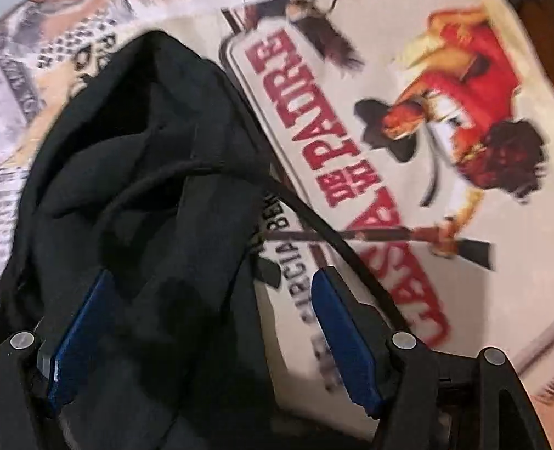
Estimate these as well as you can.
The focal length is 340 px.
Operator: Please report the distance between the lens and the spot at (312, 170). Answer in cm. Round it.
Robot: The camera is 20 cm from the spot at (312, 170).
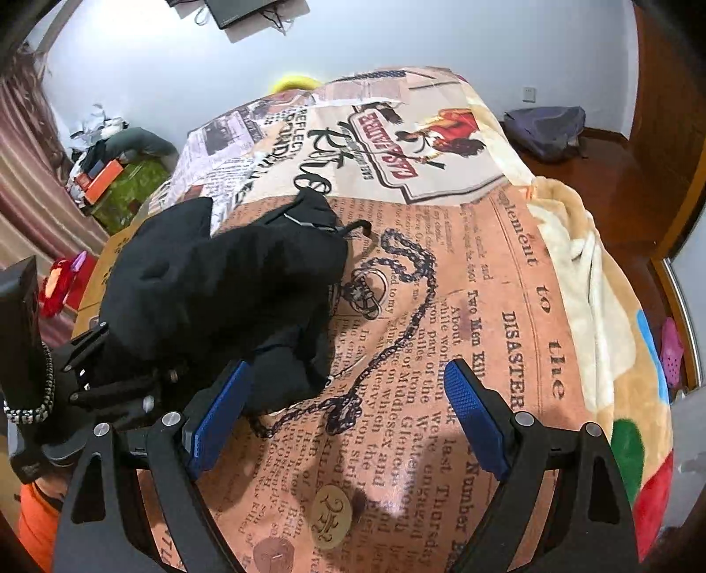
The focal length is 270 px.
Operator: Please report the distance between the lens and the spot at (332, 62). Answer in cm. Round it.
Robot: The camera is 94 cm from the spot at (332, 62).
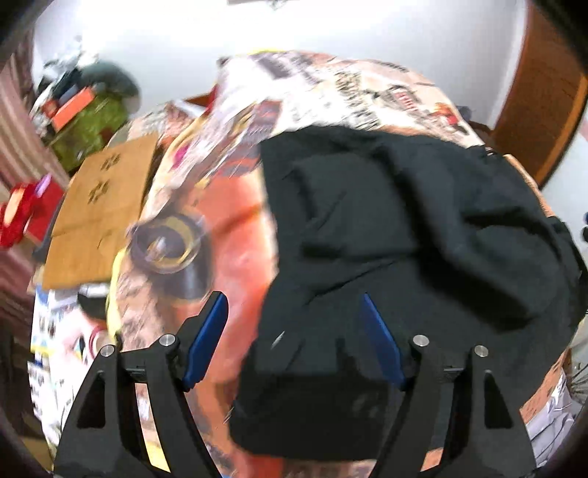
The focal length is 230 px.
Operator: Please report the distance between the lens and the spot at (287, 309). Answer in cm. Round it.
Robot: The camera is 21 cm from the spot at (287, 309).
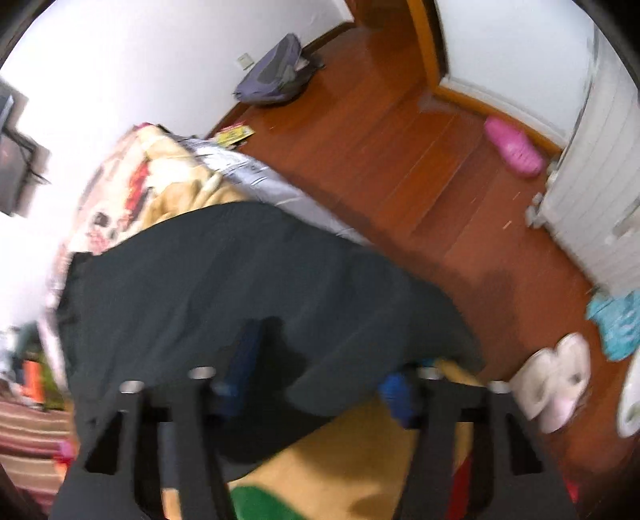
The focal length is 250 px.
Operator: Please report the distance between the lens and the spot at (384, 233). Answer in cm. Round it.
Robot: The camera is 68 cm from the spot at (384, 233).
